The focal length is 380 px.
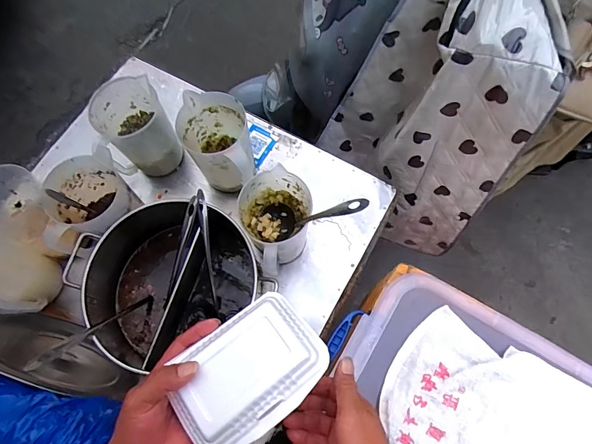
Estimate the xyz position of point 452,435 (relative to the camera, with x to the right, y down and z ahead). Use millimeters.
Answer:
(240, 328, 592)

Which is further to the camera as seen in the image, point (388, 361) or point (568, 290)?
point (568, 290)

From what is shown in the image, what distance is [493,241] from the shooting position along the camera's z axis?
1.515m

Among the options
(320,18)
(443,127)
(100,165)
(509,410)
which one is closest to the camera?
(509,410)

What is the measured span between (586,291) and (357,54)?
130.6 centimetres

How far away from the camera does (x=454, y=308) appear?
0.659 m

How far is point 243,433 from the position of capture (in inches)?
15.03

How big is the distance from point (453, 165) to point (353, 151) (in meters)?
0.372

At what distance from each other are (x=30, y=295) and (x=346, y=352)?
653 mm

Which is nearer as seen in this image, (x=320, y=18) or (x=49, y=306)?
(x=49, y=306)

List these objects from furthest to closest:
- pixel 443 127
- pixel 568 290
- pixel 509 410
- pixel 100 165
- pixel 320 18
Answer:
pixel 568 290 > pixel 320 18 > pixel 443 127 > pixel 100 165 > pixel 509 410

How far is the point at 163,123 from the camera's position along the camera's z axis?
808 millimetres

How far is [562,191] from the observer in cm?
164.0

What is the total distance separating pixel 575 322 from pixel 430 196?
0.927 metres

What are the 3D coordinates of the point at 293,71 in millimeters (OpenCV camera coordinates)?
(-8, -448, 1142)

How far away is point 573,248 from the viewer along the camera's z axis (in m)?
1.544

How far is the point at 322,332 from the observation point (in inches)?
31.27

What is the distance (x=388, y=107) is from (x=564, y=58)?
438 mm

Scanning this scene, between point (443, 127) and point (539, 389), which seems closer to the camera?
point (539, 389)

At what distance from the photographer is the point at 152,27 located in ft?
6.190

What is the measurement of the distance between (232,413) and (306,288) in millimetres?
469

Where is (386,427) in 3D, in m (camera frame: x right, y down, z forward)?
(0.138, 0.312, 0.586)

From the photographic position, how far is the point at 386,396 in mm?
610
